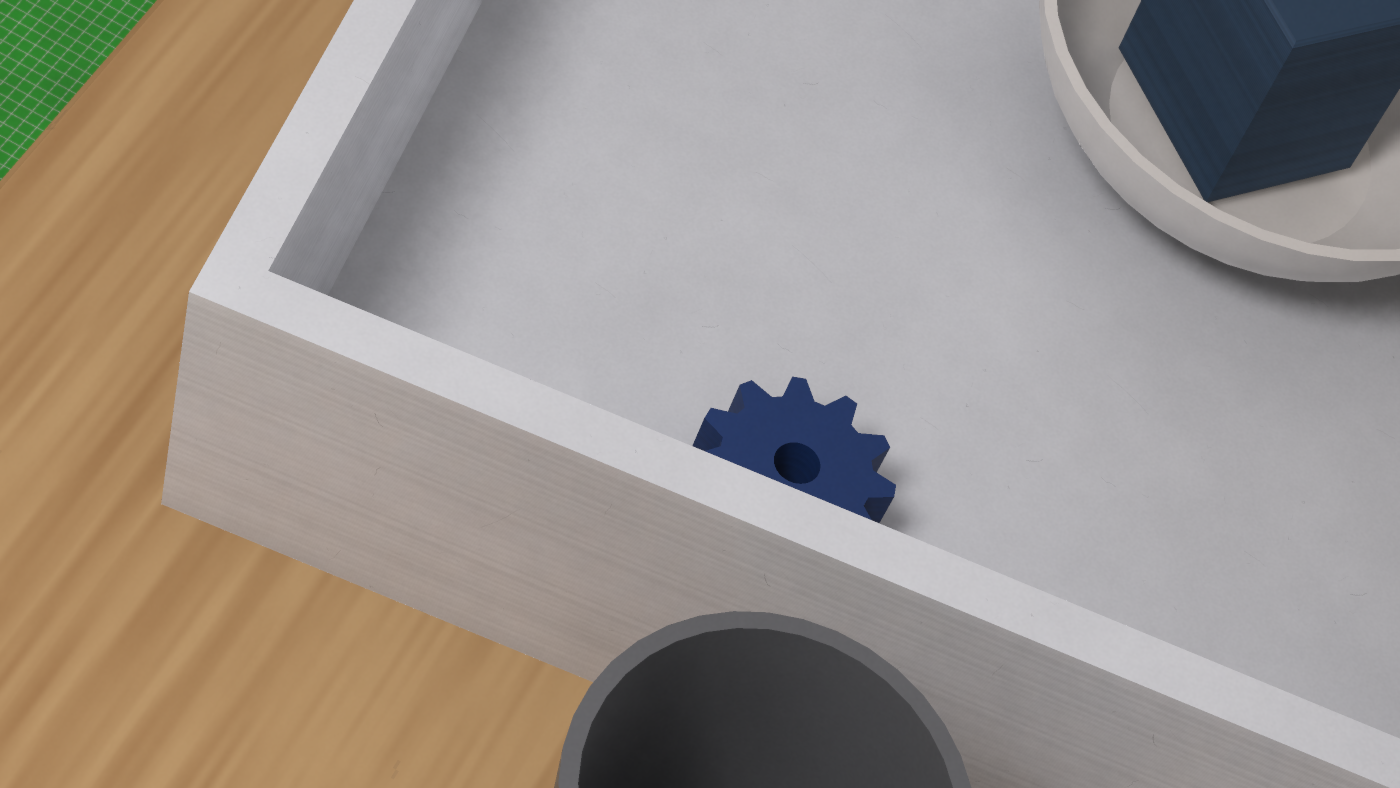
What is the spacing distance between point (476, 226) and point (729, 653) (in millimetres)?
184

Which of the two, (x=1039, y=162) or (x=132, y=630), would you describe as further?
(x=1039, y=162)

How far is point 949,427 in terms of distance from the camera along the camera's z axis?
1.965 ft

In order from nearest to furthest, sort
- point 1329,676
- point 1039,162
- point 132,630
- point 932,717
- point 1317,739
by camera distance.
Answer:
point 932,717 < point 1317,739 < point 132,630 < point 1329,676 < point 1039,162

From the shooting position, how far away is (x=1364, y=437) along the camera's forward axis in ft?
2.046

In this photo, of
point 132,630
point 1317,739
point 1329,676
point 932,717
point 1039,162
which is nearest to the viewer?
point 932,717

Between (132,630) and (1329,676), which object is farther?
(1329,676)

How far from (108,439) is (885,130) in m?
0.196

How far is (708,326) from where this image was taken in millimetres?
599

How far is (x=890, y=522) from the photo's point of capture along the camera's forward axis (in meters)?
0.582

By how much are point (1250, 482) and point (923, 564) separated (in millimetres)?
143

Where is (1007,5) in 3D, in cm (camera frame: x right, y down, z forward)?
(7.4, -9.4, 67.0)

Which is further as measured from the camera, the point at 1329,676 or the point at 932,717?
the point at 1329,676

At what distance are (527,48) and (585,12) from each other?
19 millimetres

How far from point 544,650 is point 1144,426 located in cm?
15.1

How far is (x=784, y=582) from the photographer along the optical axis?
19.66 inches

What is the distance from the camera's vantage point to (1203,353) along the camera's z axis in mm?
626

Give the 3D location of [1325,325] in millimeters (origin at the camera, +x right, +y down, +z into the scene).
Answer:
(144, -16, 639)

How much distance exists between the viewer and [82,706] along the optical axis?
1.713 feet

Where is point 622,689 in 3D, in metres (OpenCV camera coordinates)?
(-0.012, 0.046, 0.431)

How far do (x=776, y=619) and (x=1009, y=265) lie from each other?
208 millimetres

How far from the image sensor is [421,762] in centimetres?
53.2

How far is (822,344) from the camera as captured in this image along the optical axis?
0.603m
